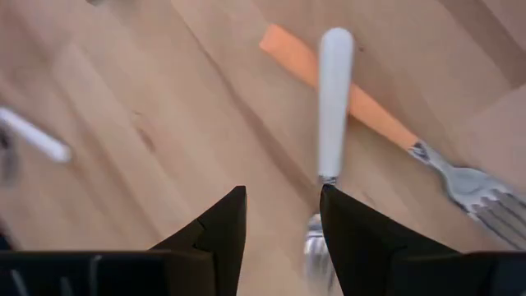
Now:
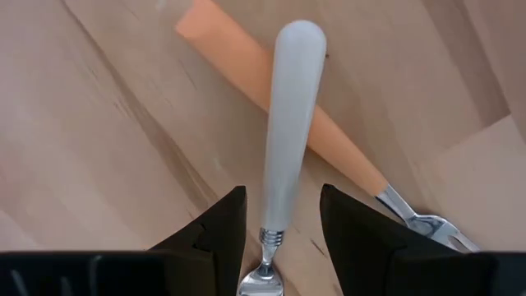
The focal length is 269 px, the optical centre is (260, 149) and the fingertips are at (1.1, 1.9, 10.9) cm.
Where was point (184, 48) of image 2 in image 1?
[265, 57]
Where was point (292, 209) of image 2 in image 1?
[340, 159]
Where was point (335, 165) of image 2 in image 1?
[376, 129]
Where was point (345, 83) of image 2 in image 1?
[380, 68]
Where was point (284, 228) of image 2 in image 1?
[337, 174]
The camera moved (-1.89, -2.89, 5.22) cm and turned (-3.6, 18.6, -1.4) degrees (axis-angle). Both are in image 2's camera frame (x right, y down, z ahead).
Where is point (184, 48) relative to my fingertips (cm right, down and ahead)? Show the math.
In image 1: (265, 57)
Lens distortion: small
With the camera's turn undone = (265, 57) rotated by (3.6, -18.6, 1.4) degrees = (177, 32)
Parallax in y = 32 − 48 = -16 px
Pixels from centre = 32 − 149 = -117 px
Depth = (focal length × move down − pixels from centre × move ahead) / parallax = (269 × (-2.89) − (-117) × 5.22) / (-16) = (-777.41 − (-610.74)) / (-16) = -166.67 / (-16) = 10.4 cm
Right of the camera = (x − centre x) × depth / focal length = (184 − 260) × 10.4 / 269 = -2.9 cm
Down from the camera = (y − centre y) × depth / focal length = (48 − 149) × 10.4 / 269 = -3.9 cm
From the fingertips = (right, down, depth) − fingertips = (-2.9, -3.9, 10.4) − (1.1, 1.9, 10.9) = (-4.0, -5.8, -0.5) cm
Between the fingers? no
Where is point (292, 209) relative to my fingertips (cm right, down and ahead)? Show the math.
In image 1: (340, 159)
Lens distortion: small
With the camera's turn undone = (340, 159) rotated by (3.6, -18.6, 1.4) degrees = (250, 143)
Parallax in y = 143 − 209 = -66 px
Pixels from centre = 143 − 149 = -6 px
Depth = (focal length × move down − pixels from centre × move ahead) / parallax = (269 × (-2.89) − (-6) × 5.22) / (-66) = (-777.41 − (-31.32)) / (-66) = -746.09 / (-66) = 11.3 cm
Right of the camera = (x − centre x) × depth / focal length = (292 − 260) × 11.3 / 269 = 1.3 cm
Down from the camera = (y − centre y) × depth / focal length = (209 − 149) × 11.3 / 269 = 2.5 cm
From the fingertips = (right, down, depth) − fingertips = (1.3, 2.5, 11.3) − (1.1, 1.9, 10.9) = (0.2, 0.6, 0.4) cm
Between the fingers? yes
